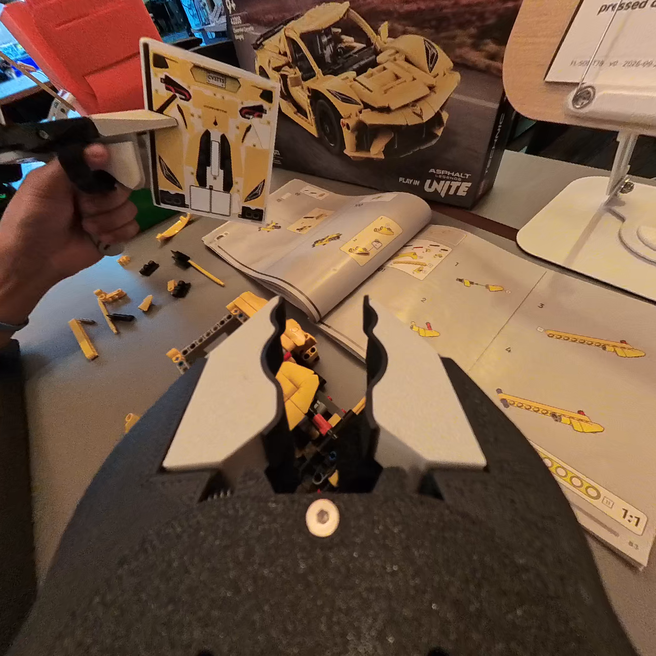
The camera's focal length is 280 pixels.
Estimate depth: the spot at (601, 205). I need it in mm. Answer in JSON. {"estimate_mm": 303}
Which is further into the scene, the spot at (615, 308) or the spot at (439, 581)? Answer in JSON. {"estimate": "spot at (615, 308)"}
Depth of the spot at (72, 16) from the viewer? I need it in mm. Answer in JSON. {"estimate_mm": 627}
Is distance camera to the spot at (572, 147) smaller than 690 millimeters? Answer in JSON. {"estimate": false}
Find the distance between the spot at (28, 224) and the camera. I need it in mm. Answer in JSON. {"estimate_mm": 251}
what depth is the spot at (93, 471) at
I need it in mm. Answer in JSON. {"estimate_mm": 236}
How far does the spot at (572, 147) sit from the spot at (72, 16)? I need it in mm. Answer in JSON. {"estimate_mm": 2181}
